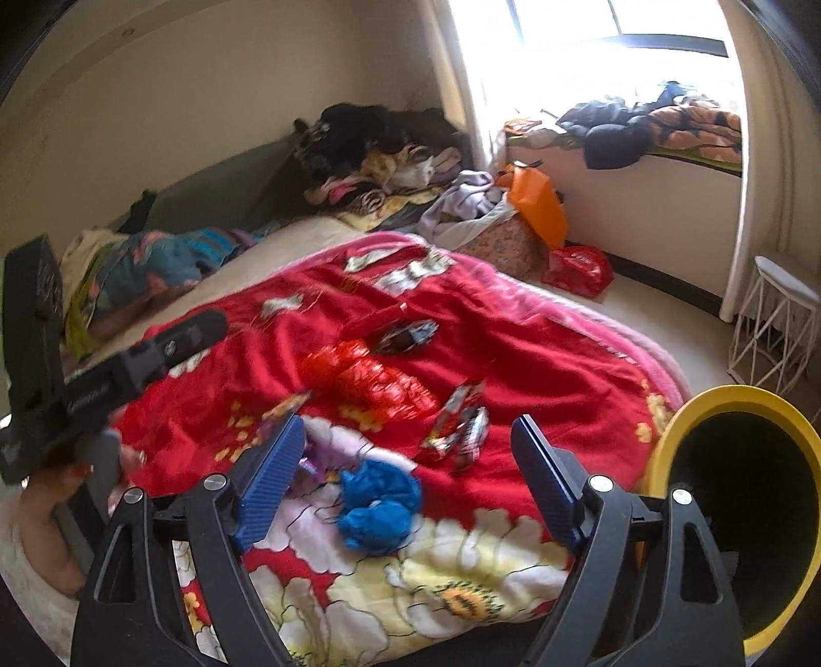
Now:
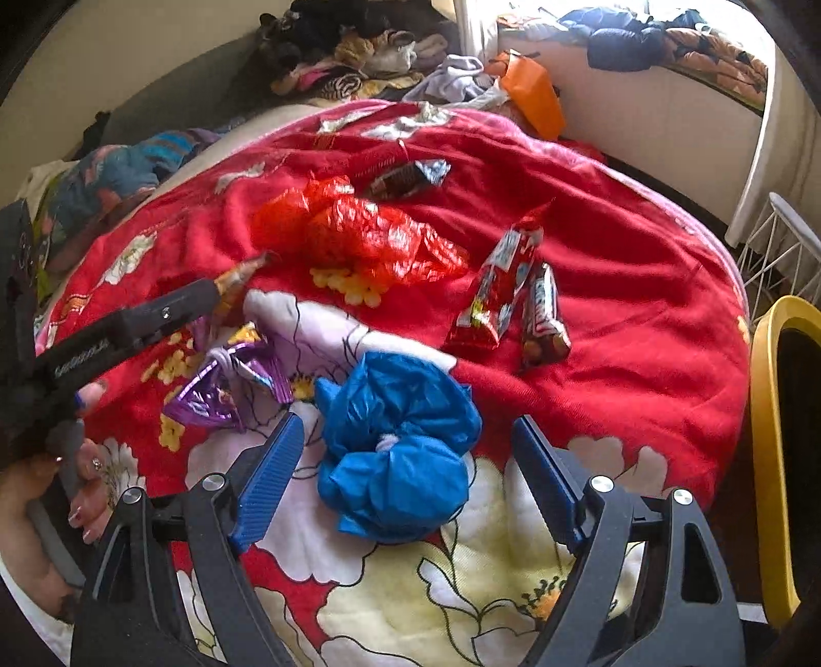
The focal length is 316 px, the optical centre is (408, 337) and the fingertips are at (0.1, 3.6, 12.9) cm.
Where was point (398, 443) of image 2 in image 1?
[379, 504]
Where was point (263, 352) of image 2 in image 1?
[310, 454]
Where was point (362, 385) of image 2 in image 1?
[364, 475]
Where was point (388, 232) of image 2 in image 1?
[386, 386]
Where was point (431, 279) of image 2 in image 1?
[410, 418]
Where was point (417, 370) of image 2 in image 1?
[391, 469]
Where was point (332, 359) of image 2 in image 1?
[351, 461]
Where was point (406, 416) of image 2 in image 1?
[385, 492]
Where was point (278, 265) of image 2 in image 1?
[319, 399]
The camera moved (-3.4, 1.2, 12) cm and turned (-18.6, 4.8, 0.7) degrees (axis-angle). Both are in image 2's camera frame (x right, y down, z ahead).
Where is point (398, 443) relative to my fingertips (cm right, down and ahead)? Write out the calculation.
Same point in image 1: (379, 504)
Lens distortion: too large to triangulate
Estimated depth ~ 10.7 cm
Right of the camera ~ -0.3 cm
Down from the camera ~ 3.8 cm
From the fingertips = (right, down, depth) - fingertips = (-0.3, 3.8, 10.7) - (0.1, 3.6, 12.9) = (-0.4, 0.2, -2.2) cm
Between the fingers? yes
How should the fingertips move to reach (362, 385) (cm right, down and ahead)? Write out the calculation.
Same point in image 1: (364, 475)
Lens distortion: too large to triangulate
Estimated depth ~ 12.2 cm
Right of the camera = (x - centre x) * depth / focal length = (362 - 408) * 12.2 / 316 = -1.8 cm
Down from the camera = (y - centre y) * depth / focal length = (385 - 337) * 12.2 / 316 = 1.9 cm
From the fingertips = (right, down, depth) - fingertips = (-1.8, 1.9, 12.2) - (0.1, 3.6, 12.9) = (-1.9, -1.7, -0.7) cm
Between the fingers? no
